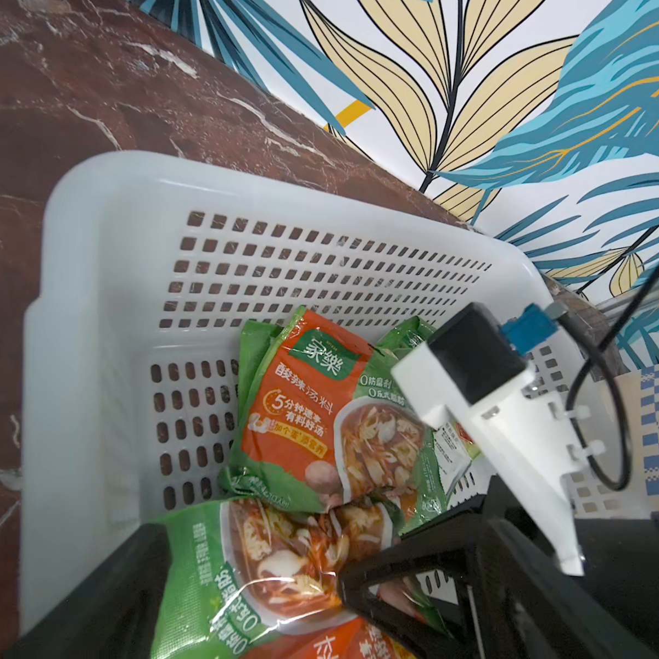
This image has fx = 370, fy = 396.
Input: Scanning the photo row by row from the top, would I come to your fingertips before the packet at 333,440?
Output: No.
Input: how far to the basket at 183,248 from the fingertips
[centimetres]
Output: It measures 13.4 cm.
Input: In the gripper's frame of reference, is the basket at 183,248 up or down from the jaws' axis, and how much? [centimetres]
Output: Move 4.1 cm up.
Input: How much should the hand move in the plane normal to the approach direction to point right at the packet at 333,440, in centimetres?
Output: You'd move 0.6 cm to the right and 6.3 cm down.
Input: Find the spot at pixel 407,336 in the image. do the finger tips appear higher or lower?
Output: In the image, the finger tips appear lower than the spot at pixel 407,336.
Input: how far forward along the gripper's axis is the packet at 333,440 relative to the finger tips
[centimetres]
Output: Something like 10.1 cm.
